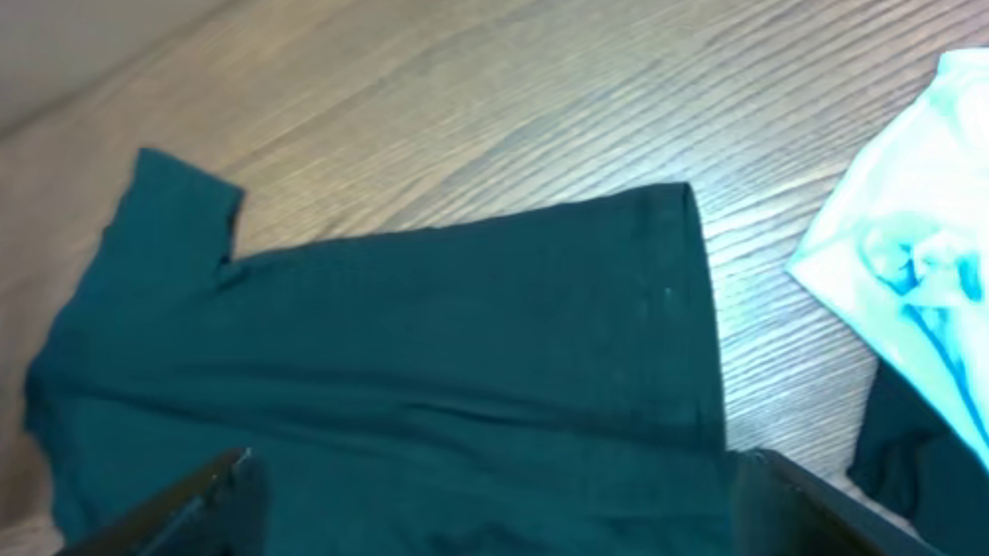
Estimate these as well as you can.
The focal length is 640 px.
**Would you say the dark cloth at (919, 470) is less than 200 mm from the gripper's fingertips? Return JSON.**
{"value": false}

